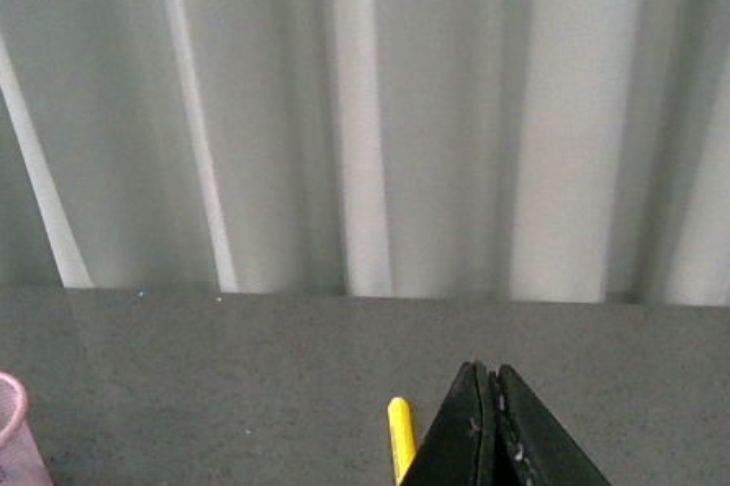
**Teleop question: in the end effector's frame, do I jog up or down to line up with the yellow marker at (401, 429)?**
Go down.

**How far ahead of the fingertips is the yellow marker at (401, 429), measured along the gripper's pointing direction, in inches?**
About 10.2 in, forward only.

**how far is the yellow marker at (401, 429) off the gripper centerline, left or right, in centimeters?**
It comes to 2.0 cm left.

